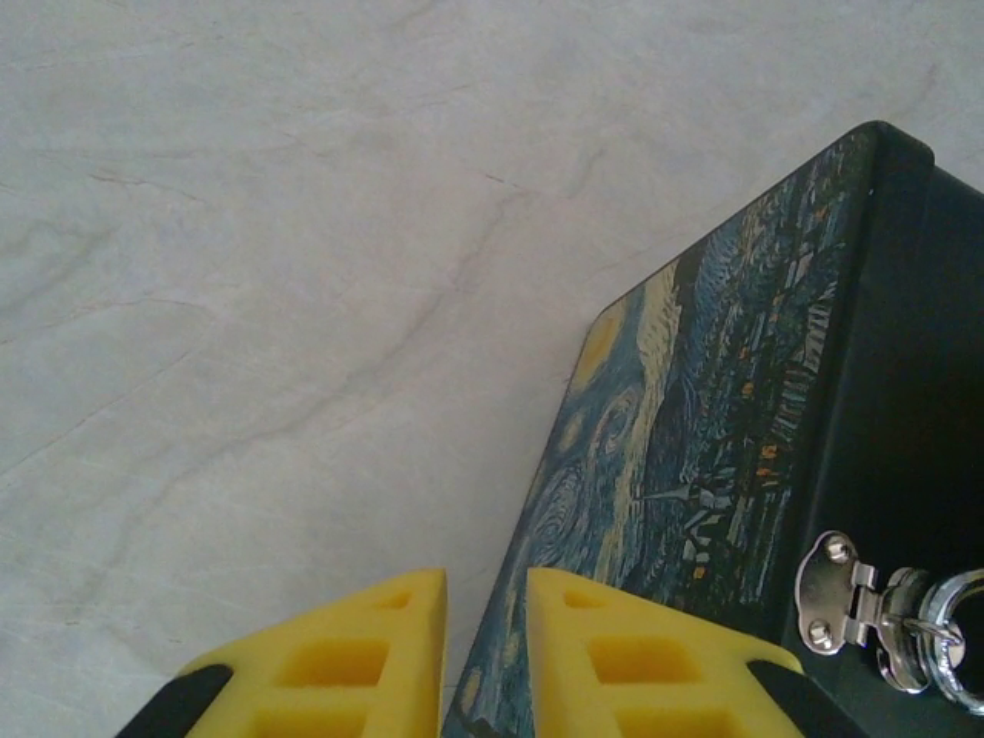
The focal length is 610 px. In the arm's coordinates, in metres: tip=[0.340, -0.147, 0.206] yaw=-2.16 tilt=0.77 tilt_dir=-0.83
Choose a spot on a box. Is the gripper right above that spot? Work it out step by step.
Box: pixel (861, 400)
Where the gripper would land: (390, 569)
Error right in the image ≈ 0.080 m
Error up in the image ≈ 0.037 m
Image right, in the arm's axes = (cos(yaw), sin(yaw)) = (cos(-2.16), sin(-2.16)) = (-0.556, -0.831)
Image up, in the arm's axes = (-sin(yaw), cos(yaw)) = (0.831, -0.556)
Move = error right * image right + error up * image up = 0.080 * (-0.556, -0.831) + 0.037 * (0.831, -0.556) = (-0.014, -0.087) m
New position = tip + move = (0.340, -0.147) + (-0.014, -0.087) = (0.326, -0.234) m
Distance to move = sqrt((-0.014)^2 + (-0.087)^2) = 0.088 m
Lined up (within 0.02 m)? 0.088 >= 0.02, so no
